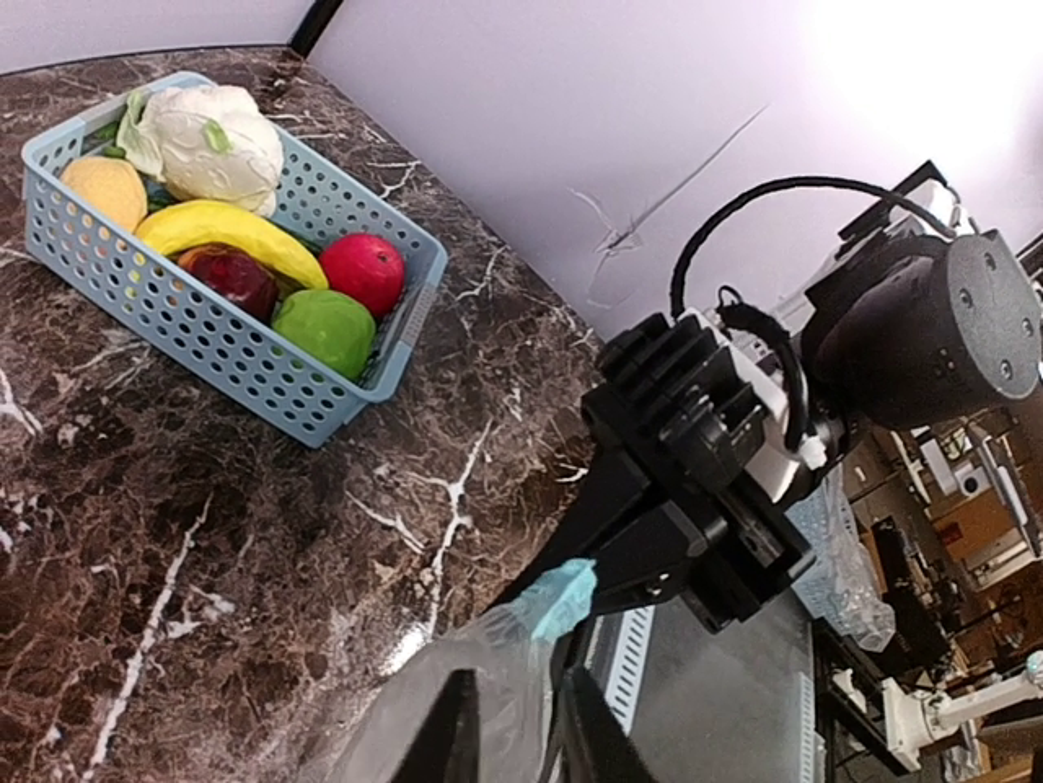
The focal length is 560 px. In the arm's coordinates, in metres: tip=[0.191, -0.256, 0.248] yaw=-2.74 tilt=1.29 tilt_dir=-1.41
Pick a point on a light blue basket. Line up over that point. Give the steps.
Light blue basket: at (154, 297)
Spot straight below the gripper: (221, 751)
Offset right in the picture ~ -0.131 m
Offset up in the picture ~ 0.221 m
Picture right, in the arm's axes = (cos(yaw), sin(yaw)) = (cos(-2.74), sin(-2.74)) = (-0.920, -0.391)
Picture up, in the arm's axes = (-sin(yaw), cos(yaw)) = (0.391, -0.920)
Move = offset right * picture right + offset up * picture up = -0.131 * (-0.920, -0.391) + 0.221 * (0.391, -0.920) = (0.207, -0.152) m
New position = tip + move = (0.191, -0.256) + (0.207, -0.152) = (0.398, -0.408) m
Distance to move = sqrt(0.207**2 + (-0.152)**2) = 0.257 m
Lined up to begin with (within 0.02 m)? 0.257 >= 0.02, so no
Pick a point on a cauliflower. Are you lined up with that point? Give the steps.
Cauliflower: at (201, 139)
Spot straight below the gripper: (221, 751)
Offset right in the picture ~ -0.158 m
Offset up in the picture ~ 0.292 m
Picture right, in the arm's axes = (cos(yaw), sin(yaw)) = (cos(-2.74), sin(-2.74)) = (-0.920, -0.391)
Picture up, in the arm's axes = (-sin(yaw), cos(yaw)) = (0.391, -0.920)
Move = offset right * picture right + offset up * picture up = -0.158 * (-0.920, -0.391) + 0.292 * (0.391, -0.920) = (0.260, -0.207) m
New position = tip + move = (0.191, -0.256) + (0.260, -0.207) = (0.451, -0.463) m
Distance to move = sqrt(0.260**2 + (-0.207)**2) = 0.332 m
Lined up (within 0.02 m)? 0.332 >= 0.02, so no
